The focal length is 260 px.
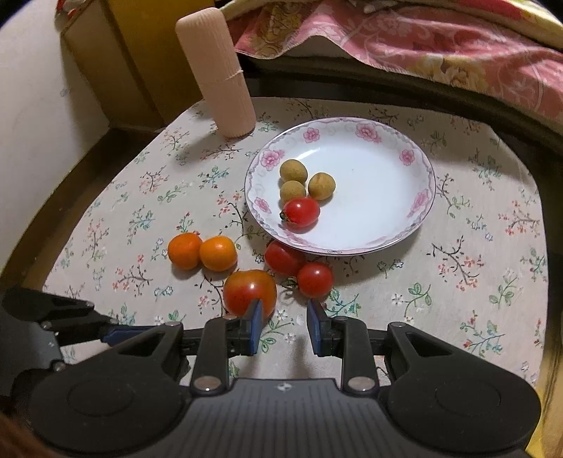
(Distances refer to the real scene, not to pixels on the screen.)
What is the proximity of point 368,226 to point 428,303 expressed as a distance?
0.09 metres

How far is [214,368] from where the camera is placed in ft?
0.21

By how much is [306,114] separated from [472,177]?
0.24 meters

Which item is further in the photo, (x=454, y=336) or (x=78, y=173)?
(x=78, y=173)

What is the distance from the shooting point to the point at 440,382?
0.05 m

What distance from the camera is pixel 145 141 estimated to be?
2.550 ft

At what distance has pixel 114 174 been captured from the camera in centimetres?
86.4

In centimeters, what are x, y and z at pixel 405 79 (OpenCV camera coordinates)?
(14.7, -20.1, 24.7)

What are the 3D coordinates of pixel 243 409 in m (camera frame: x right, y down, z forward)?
(-0.009, 0.036, 0.048)

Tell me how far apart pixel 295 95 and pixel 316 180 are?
18.3 cm

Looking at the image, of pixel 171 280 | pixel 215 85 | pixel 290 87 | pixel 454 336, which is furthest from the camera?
pixel 290 87

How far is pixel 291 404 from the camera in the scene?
0.166 feet

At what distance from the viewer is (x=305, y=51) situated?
289 mm

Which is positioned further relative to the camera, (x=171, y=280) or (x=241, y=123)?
(x=241, y=123)

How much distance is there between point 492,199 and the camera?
21.6 centimetres

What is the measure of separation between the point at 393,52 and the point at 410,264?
8.72 inches

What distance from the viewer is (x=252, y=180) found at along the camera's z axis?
0.829 feet

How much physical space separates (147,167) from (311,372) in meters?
0.36

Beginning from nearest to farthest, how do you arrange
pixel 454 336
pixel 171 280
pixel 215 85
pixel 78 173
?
1. pixel 454 336
2. pixel 171 280
3. pixel 215 85
4. pixel 78 173

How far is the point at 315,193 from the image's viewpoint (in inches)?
9.43

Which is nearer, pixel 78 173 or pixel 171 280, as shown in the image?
pixel 171 280

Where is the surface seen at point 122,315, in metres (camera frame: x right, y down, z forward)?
(-0.171, 0.075, 0.235)

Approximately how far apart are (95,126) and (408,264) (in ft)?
3.90
